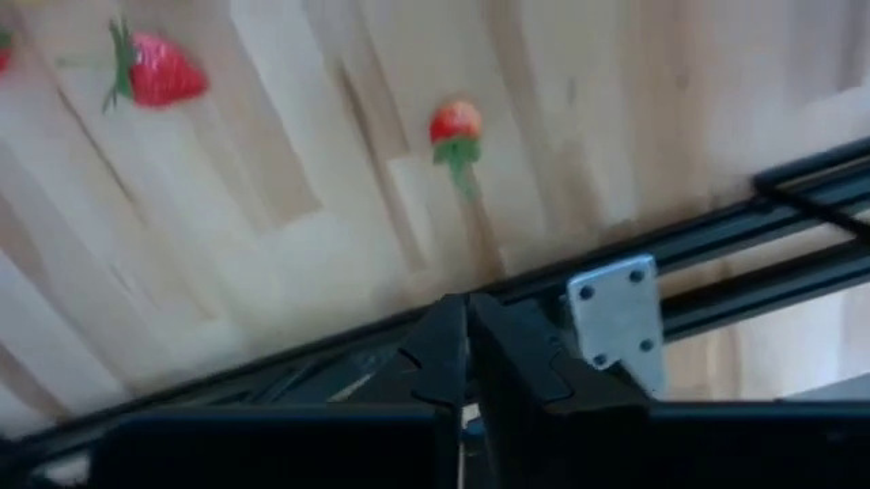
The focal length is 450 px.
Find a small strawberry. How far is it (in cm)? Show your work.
Position in the image: (457, 121)
Endpoints: (451, 175), (458, 101)
Size in the image = √((458 - 451)² + (175 - 101)²) = 74 px
Physical size ≈ 4.0 cm
Depth = focal length · physical size / size in the image = 450 · 4.0 / 74 = 24.3 cm
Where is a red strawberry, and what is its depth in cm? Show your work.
Position in the image: (158, 80)
Endpoints: (154, 108), (160, 39)
Size in the image = √((160 - 154)² + (108 - 39)²) = 69 px
Physical size ≈ 3.0 cm
Depth = focal length · physical size / size in the image = 450 · 3.0 / 69 = 19.6 cm
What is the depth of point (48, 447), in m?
0.30
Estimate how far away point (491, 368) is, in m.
0.08
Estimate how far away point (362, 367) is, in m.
0.27
